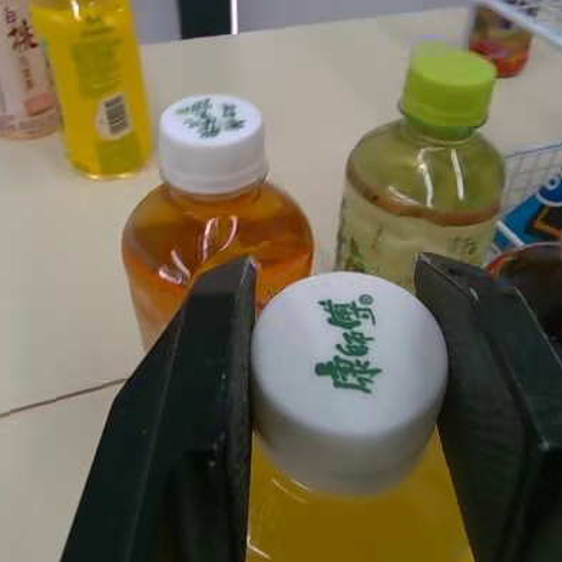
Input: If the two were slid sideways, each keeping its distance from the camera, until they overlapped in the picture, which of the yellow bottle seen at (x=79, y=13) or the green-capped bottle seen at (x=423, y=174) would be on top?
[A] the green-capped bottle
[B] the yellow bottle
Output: A
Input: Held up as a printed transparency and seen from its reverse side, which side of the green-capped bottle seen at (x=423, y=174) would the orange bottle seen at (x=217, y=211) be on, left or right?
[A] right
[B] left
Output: A
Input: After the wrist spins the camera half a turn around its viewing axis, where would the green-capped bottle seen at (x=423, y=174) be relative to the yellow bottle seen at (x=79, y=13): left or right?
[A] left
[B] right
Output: A
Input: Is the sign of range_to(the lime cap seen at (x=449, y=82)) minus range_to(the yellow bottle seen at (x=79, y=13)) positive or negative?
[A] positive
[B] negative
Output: B
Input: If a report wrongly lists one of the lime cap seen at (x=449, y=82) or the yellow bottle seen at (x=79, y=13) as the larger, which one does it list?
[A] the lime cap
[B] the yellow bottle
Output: A
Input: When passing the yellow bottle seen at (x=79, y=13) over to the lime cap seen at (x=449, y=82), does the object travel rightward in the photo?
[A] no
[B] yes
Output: B
